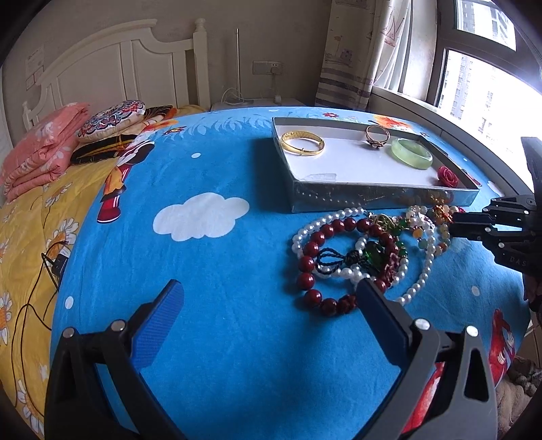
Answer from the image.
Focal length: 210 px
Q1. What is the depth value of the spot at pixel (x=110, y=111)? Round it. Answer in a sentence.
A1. The estimated depth of the spot at pixel (x=110, y=111) from the camera is 65 cm.

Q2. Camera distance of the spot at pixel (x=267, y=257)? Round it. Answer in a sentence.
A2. The spot at pixel (x=267, y=257) sits 15 cm from the camera.

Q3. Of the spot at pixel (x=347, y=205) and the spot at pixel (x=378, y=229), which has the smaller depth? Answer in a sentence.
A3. Of the two, the spot at pixel (x=347, y=205) and the spot at pixel (x=378, y=229), the one nearest the camera is the spot at pixel (x=378, y=229).

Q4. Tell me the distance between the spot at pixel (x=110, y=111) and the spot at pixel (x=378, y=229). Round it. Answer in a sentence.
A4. The real-world distance between the spot at pixel (x=110, y=111) and the spot at pixel (x=378, y=229) is approximately 110 cm.

